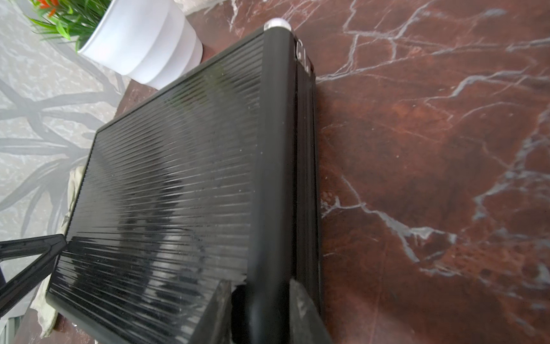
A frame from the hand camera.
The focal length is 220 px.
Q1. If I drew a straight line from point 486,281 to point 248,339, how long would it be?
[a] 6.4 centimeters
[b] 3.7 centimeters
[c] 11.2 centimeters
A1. [c] 11.2 centimeters

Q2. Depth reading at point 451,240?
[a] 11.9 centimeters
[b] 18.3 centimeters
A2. [a] 11.9 centimeters

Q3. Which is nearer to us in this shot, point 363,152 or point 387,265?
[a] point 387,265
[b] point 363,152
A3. [a] point 387,265

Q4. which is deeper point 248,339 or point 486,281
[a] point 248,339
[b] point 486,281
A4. [b] point 486,281

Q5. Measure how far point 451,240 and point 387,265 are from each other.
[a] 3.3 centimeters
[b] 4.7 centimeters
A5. [a] 3.3 centimeters

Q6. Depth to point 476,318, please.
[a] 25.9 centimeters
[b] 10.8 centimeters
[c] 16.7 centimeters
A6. [b] 10.8 centimeters

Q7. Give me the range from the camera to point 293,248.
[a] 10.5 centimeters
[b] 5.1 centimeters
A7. [a] 10.5 centimeters

